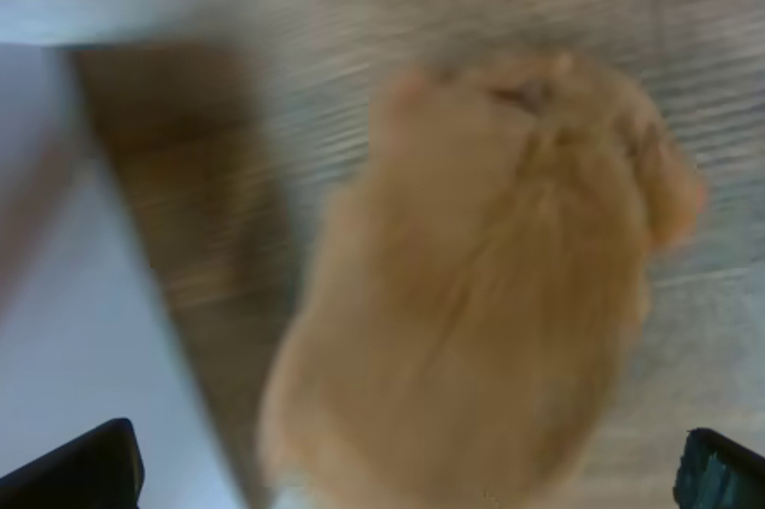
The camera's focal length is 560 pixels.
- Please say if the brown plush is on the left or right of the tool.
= right
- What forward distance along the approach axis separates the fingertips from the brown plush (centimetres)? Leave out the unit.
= 6.5
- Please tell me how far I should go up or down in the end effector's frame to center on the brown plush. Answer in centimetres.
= 2.6 up
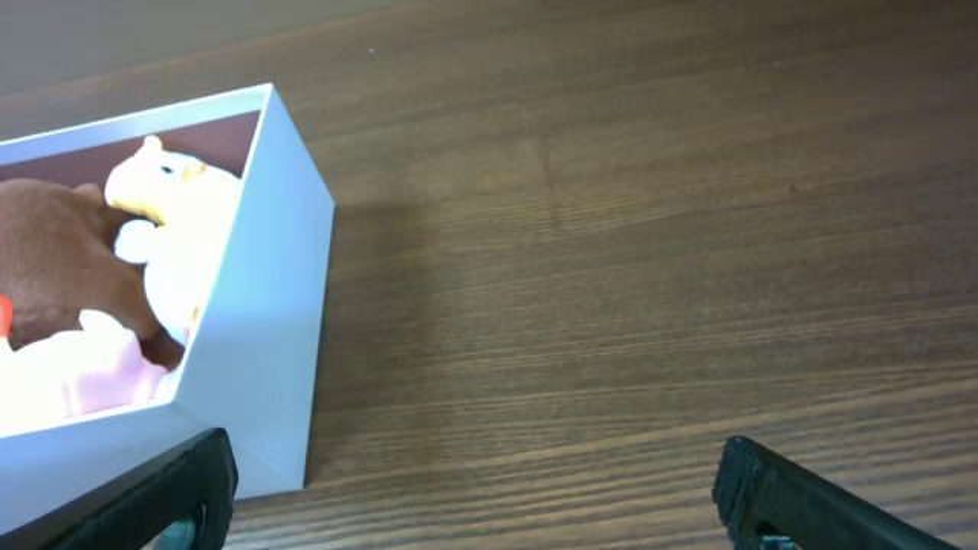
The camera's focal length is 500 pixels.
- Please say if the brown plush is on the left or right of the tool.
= left
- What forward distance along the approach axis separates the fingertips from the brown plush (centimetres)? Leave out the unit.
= 14.3
